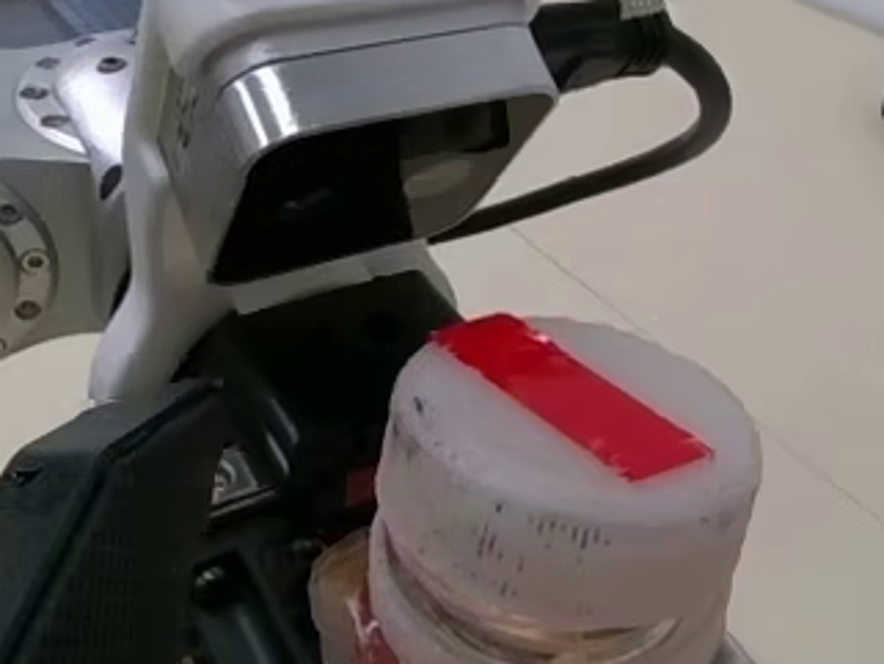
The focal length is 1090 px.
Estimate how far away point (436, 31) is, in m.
0.133
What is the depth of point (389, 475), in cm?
11.4
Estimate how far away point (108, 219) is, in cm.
21.1
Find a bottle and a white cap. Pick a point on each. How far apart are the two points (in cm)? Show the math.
Bottle: pixel (521, 615), depth ≈ 10.4 cm
White cap: pixel (508, 519), depth ≈ 10.1 cm
Difference in the image plane ≈ 1.0 cm
Depth difference = 10.4 − 10.1 = 0.3 cm
Distance = √(difference in the image plane² + depth difference²) = √(1.0² + 0.3²) = 1.0 cm
